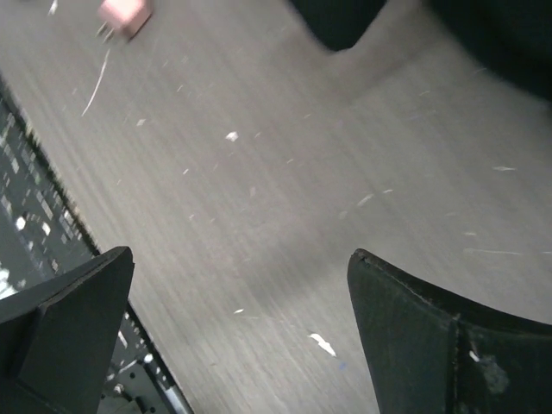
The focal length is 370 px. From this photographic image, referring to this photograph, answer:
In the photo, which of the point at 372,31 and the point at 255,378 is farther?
the point at 372,31

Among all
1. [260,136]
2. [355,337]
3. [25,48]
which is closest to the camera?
[355,337]

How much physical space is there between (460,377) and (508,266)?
0.353 metres

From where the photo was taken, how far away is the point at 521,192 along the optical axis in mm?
380

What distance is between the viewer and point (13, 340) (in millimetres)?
70

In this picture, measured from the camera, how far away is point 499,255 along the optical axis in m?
0.375

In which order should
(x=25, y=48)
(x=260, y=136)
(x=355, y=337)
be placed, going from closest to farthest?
(x=355, y=337) < (x=260, y=136) < (x=25, y=48)

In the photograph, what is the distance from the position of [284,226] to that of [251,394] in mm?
174

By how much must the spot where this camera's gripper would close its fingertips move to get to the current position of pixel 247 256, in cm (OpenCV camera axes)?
(-1.4, 3.2, 23.9)

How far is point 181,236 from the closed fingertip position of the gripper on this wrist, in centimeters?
26.0

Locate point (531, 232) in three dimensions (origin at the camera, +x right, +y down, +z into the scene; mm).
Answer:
(244, 25, 376)

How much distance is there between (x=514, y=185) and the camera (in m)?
0.381

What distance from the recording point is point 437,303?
0.091m

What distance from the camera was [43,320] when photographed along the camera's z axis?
80 millimetres

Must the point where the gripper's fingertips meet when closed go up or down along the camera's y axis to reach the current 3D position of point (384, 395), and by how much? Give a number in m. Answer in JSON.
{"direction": "down", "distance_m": 0.037}

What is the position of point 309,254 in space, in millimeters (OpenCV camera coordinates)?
(33, 49, 384)

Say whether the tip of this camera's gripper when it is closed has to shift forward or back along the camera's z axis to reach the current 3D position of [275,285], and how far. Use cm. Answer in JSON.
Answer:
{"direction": "forward", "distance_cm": 23.5}

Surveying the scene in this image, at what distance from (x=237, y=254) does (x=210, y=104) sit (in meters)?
0.166

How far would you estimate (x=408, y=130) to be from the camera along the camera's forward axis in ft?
1.284

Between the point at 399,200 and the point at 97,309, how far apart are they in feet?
1.083

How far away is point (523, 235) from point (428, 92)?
0.167 meters

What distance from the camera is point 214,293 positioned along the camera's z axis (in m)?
0.386

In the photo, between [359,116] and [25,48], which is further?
[25,48]

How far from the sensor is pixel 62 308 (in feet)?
0.292

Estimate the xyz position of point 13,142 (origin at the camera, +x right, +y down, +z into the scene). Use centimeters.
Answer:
(-31.2, -7.7, 41.6)

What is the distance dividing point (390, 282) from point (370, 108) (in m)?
0.319
